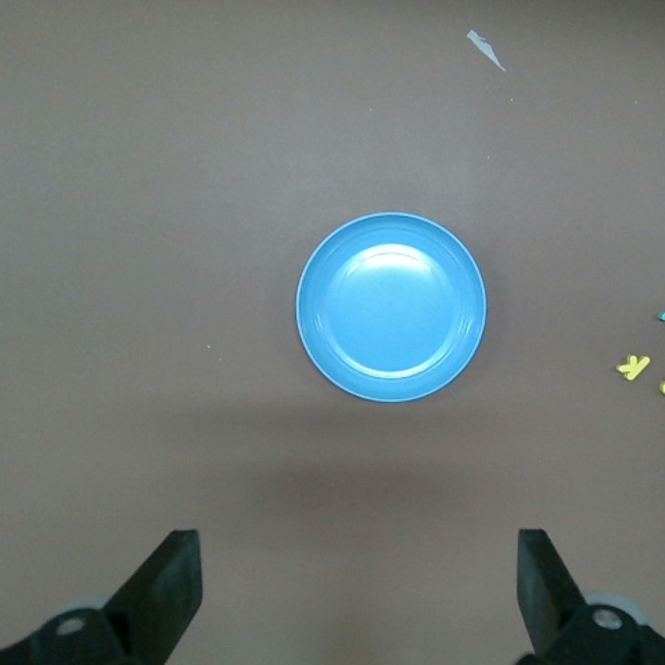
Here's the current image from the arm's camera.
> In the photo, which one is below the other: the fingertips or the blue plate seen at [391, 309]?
The fingertips.
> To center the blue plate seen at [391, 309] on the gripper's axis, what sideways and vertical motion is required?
0.6 centimetres to the right / 5.7 centimetres up.
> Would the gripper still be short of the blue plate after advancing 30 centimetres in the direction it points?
Yes.
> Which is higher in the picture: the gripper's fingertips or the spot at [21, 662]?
The gripper's fingertips.
